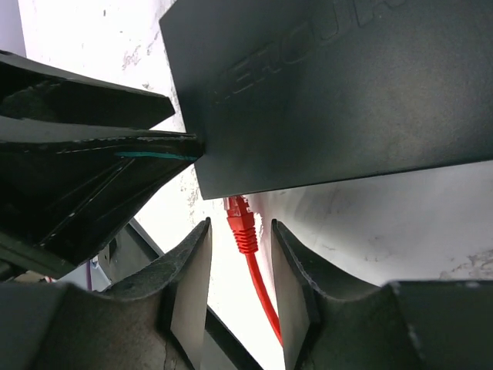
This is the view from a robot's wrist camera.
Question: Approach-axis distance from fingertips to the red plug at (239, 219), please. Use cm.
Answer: 0.9 cm

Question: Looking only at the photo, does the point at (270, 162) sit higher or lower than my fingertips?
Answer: higher

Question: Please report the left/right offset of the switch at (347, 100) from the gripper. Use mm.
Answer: right 34 mm

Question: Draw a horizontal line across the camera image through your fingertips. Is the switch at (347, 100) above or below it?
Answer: above

